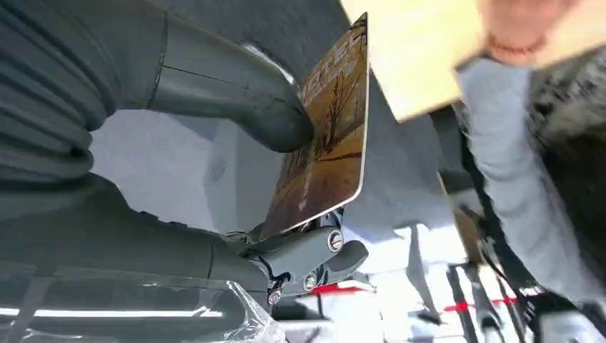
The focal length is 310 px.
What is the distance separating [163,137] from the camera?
1575 mm

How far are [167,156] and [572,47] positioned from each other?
5.631 feet

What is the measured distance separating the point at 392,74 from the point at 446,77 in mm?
94

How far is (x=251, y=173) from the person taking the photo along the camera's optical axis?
105.0 cm

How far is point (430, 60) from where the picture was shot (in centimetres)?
45.4

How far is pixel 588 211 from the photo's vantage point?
1.670 feet

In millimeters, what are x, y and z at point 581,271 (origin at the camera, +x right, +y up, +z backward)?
(484, -170, -533)

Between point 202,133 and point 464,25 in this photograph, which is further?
point 202,133

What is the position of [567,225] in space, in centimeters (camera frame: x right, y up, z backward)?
(45.9, -9.0, -53.2)

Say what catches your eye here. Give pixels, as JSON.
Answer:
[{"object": "card", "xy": [324, 136]}]

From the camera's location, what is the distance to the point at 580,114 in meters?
0.618

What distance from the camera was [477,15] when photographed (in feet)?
1.323

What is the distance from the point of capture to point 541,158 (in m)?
0.581

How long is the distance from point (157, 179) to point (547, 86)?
1.892 metres

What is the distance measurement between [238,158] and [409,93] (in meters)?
0.657

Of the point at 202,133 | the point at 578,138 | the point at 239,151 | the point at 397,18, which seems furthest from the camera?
the point at 202,133

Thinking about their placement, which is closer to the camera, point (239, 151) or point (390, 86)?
point (390, 86)

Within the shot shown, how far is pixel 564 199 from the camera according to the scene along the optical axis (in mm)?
538
